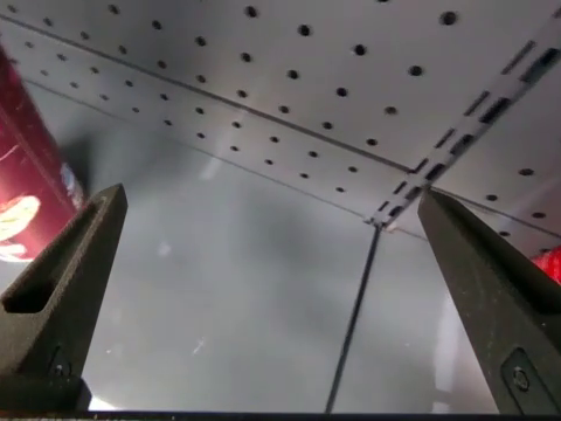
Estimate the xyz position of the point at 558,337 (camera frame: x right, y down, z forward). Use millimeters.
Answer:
(52, 24, 76)

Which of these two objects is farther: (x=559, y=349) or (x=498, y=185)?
(x=498, y=185)

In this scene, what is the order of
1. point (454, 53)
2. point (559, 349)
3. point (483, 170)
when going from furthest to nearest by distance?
point (483, 170) → point (454, 53) → point (559, 349)

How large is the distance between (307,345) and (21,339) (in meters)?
0.191

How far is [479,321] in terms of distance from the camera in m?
0.097

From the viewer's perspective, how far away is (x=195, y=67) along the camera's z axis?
8.28 inches

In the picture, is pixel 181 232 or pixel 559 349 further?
pixel 181 232

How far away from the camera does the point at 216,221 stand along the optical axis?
26.2 centimetres

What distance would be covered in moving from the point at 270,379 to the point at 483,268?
163mm

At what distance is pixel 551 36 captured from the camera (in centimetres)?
14.6

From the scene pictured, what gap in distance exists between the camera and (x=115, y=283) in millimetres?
229

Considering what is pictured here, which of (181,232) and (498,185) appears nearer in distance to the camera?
(498,185)

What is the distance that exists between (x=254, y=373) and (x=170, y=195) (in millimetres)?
130

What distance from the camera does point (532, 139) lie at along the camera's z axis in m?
0.184

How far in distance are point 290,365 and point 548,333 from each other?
17.3 cm

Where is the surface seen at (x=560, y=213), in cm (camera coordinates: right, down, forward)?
(15.0, 0.2, 21.7)

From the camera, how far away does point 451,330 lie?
0.258 metres

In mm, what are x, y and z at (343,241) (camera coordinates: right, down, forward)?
(43, 22, 274)

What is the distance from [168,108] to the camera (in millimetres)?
247

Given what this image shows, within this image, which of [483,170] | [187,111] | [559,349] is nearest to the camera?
[559,349]

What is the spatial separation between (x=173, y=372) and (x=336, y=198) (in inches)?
6.11

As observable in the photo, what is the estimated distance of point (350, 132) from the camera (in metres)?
0.217

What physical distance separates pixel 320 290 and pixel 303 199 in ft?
0.223
